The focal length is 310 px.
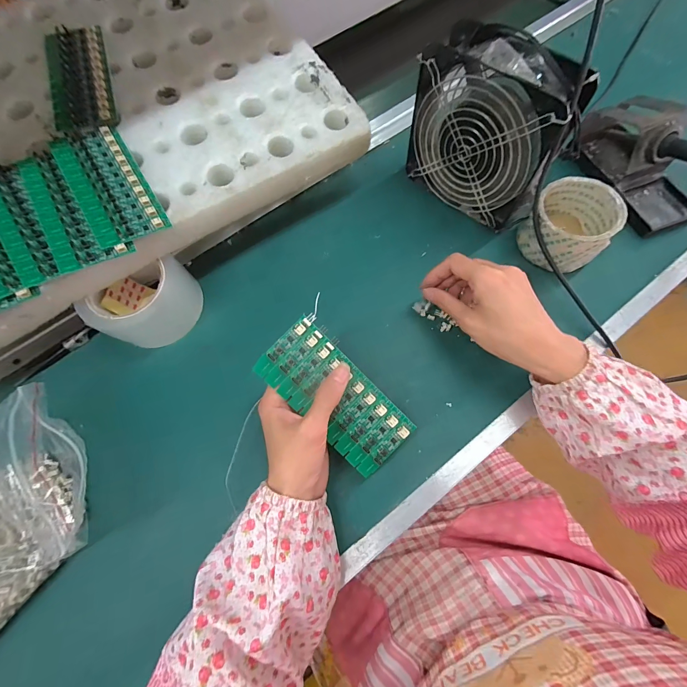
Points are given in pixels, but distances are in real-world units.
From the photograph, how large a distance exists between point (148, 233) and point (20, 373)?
0.249 meters

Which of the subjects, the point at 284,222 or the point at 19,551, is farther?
the point at 284,222

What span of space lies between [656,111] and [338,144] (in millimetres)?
358

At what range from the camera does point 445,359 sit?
332mm

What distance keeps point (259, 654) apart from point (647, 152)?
591 millimetres

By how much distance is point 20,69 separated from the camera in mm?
347

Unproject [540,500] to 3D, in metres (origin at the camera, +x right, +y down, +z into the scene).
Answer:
(0.255, 0.203, 0.403)

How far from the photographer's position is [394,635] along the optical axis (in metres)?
0.341

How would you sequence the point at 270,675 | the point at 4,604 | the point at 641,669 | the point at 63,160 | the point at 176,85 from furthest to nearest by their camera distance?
the point at 176,85 > the point at 63,160 > the point at 4,604 > the point at 270,675 > the point at 641,669

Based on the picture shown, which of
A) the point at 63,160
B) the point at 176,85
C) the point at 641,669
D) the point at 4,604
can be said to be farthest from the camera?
the point at 176,85

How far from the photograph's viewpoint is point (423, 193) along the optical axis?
0.412m

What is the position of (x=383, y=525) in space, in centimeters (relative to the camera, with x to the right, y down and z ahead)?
(3.6, 16.3, 28.0)

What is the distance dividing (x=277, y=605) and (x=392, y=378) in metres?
0.208

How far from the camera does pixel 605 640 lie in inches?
8.05

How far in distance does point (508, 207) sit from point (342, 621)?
0.558 m

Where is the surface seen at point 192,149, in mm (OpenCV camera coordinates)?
(-157, -202, 325)

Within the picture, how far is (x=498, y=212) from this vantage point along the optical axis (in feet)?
1.192

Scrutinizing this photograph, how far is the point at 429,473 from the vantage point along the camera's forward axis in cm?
29.4

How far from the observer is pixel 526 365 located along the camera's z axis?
0.868 feet

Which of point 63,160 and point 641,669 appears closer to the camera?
point 641,669

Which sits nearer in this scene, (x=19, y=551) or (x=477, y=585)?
(x=19, y=551)

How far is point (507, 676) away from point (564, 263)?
0.368 metres

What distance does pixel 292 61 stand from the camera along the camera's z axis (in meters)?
0.359
